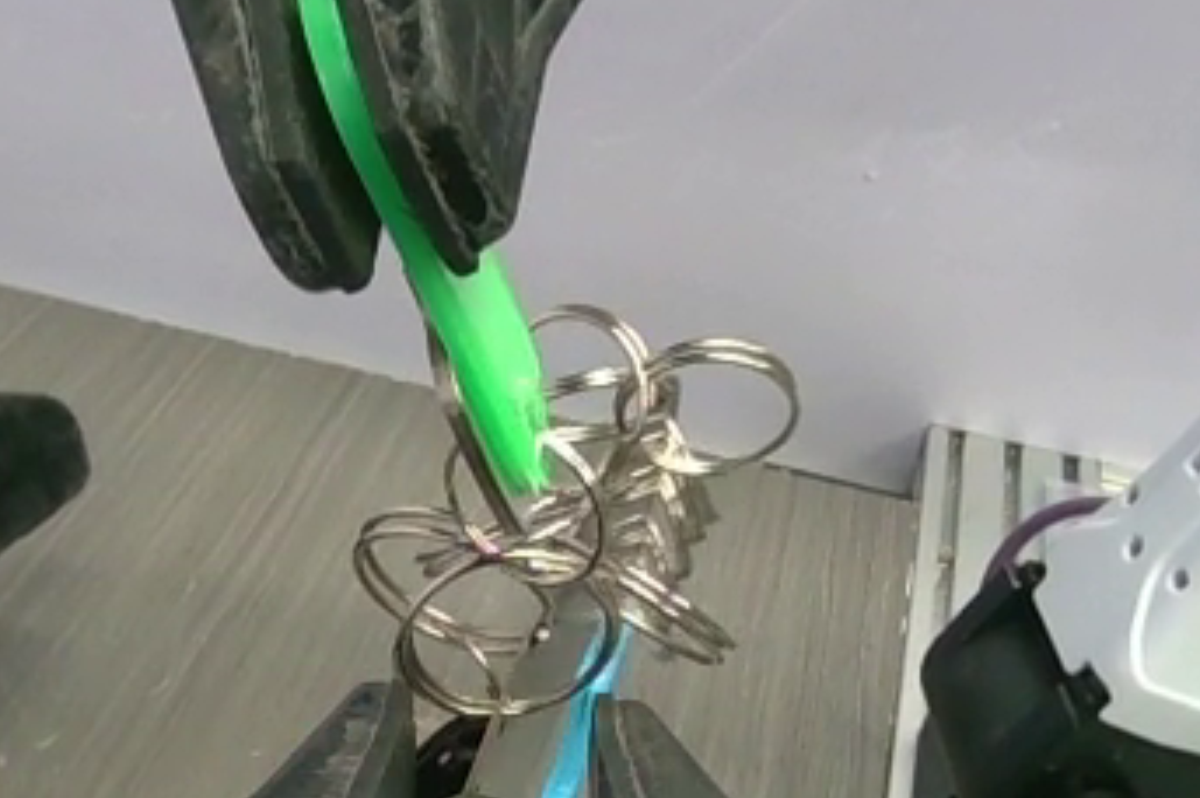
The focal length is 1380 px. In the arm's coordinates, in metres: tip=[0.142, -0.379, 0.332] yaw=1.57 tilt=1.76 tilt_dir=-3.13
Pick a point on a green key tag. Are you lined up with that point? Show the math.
Green key tag: pixel (470, 309)
Going straight down, the gripper lands at: (494, 714)
Error right in the image ≈ -0.004 m
Error up in the image ≈ -0.012 m (measured in the arm's xy plane; from this camera angle, the point appears above the landing spot)
Image right, in the arm's axes = (cos(yaw), sin(yaw)) = (cos(1.57), sin(1.57)) = (0.001, 1.000)
Image up, in the arm's axes = (-sin(yaw), cos(yaw)) = (-1.000, 0.001)
Move = error right × image right + error up × image up = -0.004 × (0.001, 1.000) + (-0.012) × (-1.000, 0.001) = (0.012, -0.004) m
Target = tip + move = (0.142, -0.379) + (0.012, -0.004) = (0.154, -0.383) m
Length of the move = √(0.012² + (-0.004)²) = 0.013 m
Lined up (within 0.02 m)? 0.013 < 0.02, so yes
